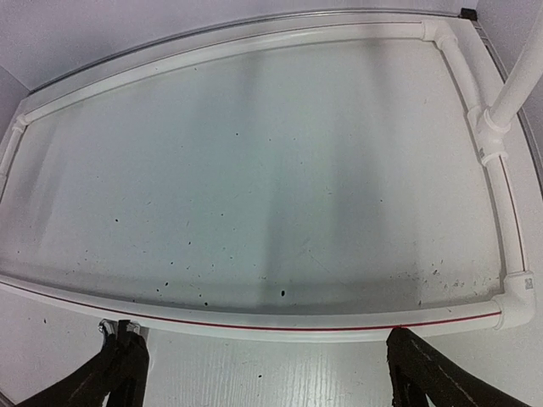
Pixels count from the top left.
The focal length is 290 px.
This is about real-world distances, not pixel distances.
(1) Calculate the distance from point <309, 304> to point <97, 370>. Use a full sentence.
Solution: The straight-line distance between point <309, 304> and point <97, 370> is 226 millimeters.
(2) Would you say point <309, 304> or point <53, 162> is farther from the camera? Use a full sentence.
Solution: In terms of distance to the camera, between point <309, 304> and point <53, 162> the larger belongs to point <53, 162>.
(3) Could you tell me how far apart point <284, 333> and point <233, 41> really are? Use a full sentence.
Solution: The straight-line distance between point <284, 333> and point <233, 41> is 418 millimeters.
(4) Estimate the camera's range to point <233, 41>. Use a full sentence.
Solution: From the lens, point <233, 41> is about 415 millimeters away.
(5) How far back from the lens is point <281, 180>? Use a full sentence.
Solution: Point <281, 180> is at a depth of 318 millimeters.
